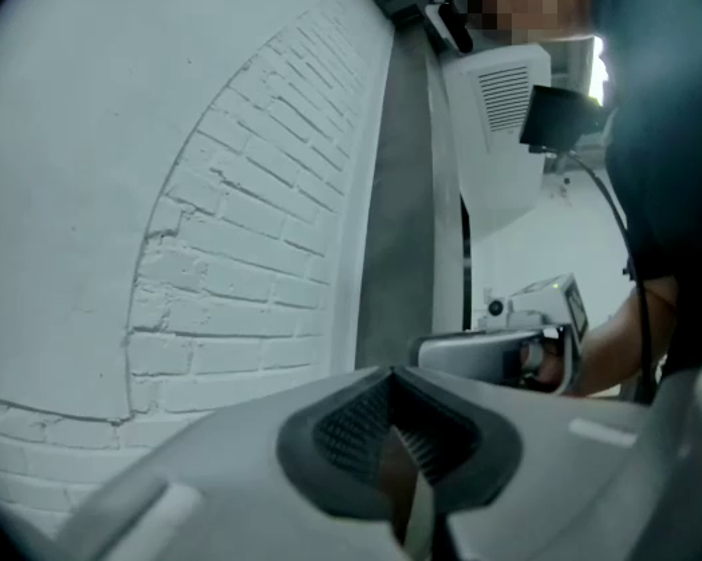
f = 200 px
Input: I want to know how far point (366,293) is from the camera. Use a full sentence.
Output: Point (366,293) appears at a camera distance of 0.536m.
Input: I want to know how far point (473,284) is from the camera. Use a full sentence.
Output: Point (473,284) appears at a camera distance of 2.570m.
Input: I want to know how far point (482,189) is from the camera. Use a full sentence.
Output: Point (482,189) appears at a camera distance of 2.033m.
Input: I want to know how far point (215,379) is from the camera. Use a full sentence.
Output: Point (215,379) appears at a camera distance of 0.304m.
Input: I want to know how far point (239,135) is from the camera. Use a full sentence.
Output: Point (239,135) appears at a camera distance of 0.317m.
